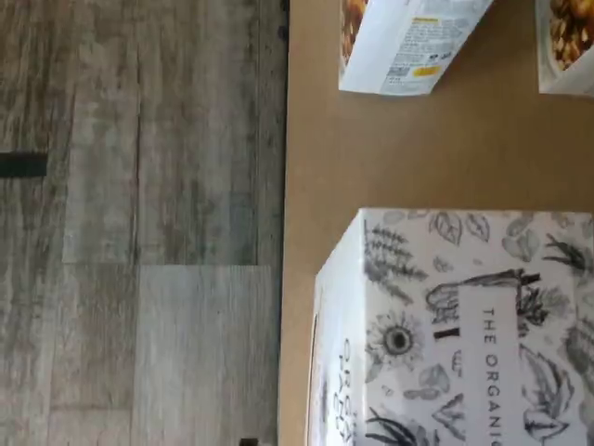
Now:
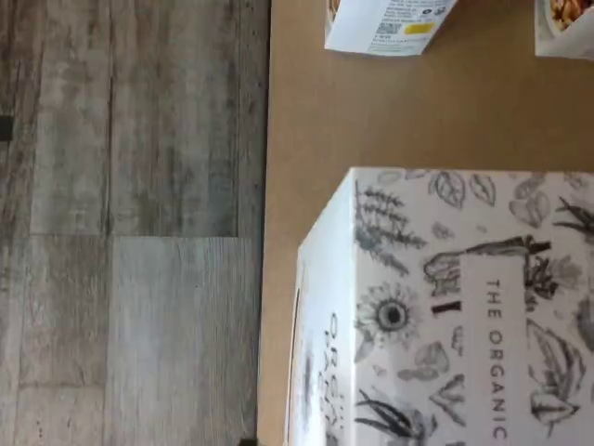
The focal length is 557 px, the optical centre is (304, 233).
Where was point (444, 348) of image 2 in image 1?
[445, 370]
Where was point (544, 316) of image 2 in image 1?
[535, 341]
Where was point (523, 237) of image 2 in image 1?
[515, 270]
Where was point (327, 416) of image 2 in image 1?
[341, 433]
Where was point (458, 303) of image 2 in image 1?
[457, 329]
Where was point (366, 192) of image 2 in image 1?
[373, 230]
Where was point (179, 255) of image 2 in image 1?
[202, 282]
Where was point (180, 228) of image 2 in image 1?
[203, 256]
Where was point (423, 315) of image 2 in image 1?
[426, 340]
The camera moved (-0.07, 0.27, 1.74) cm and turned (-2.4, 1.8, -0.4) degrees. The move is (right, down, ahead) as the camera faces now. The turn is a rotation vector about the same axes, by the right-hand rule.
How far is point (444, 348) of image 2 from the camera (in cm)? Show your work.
In image 1: (445, 370)
Lens distortion: small
Without the rotation = (445, 370) rotated by (2.4, -1.8, 0.4) degrees = (424, 345)
Shift in x = 424 − 444 = -20 px
Pixels from centre = 424 − 304 = 120 px
Depth = (focal length × move right − pixels from centre × move ahead) / shift = (557 × (-0.07) − 120 × 1.74) / (-20) = (-38.99 − 208.8) / (-20) = -247.79 / (-20) = 12.4 cm
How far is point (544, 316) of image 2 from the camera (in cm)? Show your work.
In image 1: (535, 341)
Lens distortion: small
Without the rotation = (535, 341) rotated by (2.4, -1.8, 0.4) degrees = (513, 317)
Shift in x = 513 − 544 = -31 px
Pixels from centre = 513 − 304 = 209 px
Depth = (focal length × move right − pixels from centre × move ahead) / shift = (557 × (-0.07) − 209 × 1.74) / (-31) = (-38.99 − 363.66) / (-31) = -402.65 / (-31) = 13.0 cm
